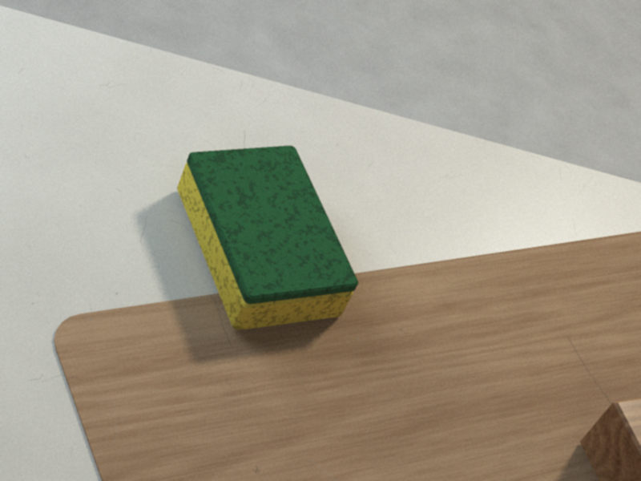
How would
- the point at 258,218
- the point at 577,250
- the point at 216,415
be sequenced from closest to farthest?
1. the point at 216,415
2. the point at 258,218
3. the point at 577,250

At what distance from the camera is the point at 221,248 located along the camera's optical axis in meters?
0.64

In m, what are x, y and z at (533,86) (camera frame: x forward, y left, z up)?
(1.973, -0.300, 0.216)

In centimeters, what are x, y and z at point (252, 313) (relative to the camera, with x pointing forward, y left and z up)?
(62.5, 3.0, -3.3)

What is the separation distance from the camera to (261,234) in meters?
0.64

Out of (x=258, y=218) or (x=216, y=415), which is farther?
(x=258, y=218)

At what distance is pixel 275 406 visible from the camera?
2.013 feet

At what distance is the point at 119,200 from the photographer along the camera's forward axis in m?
0.66

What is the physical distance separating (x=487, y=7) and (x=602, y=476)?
1495 millimetres

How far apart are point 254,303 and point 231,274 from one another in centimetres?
2.0

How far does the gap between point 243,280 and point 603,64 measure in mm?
1536

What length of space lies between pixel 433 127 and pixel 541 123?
46.64 inches

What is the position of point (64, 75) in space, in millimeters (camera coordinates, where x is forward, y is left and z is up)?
(705, 129, 83)

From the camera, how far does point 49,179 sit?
25.91 inches

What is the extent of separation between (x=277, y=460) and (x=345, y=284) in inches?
3.51

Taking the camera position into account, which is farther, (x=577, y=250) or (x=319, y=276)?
(x=577, y=250)

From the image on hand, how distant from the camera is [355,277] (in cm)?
64.1

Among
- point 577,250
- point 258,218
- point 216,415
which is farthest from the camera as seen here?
point 577,250

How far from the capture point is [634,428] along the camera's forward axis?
62.1 cm

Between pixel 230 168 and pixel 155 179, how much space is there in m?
0.04

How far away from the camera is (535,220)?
0.75 metres

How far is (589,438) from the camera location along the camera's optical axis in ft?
2.12
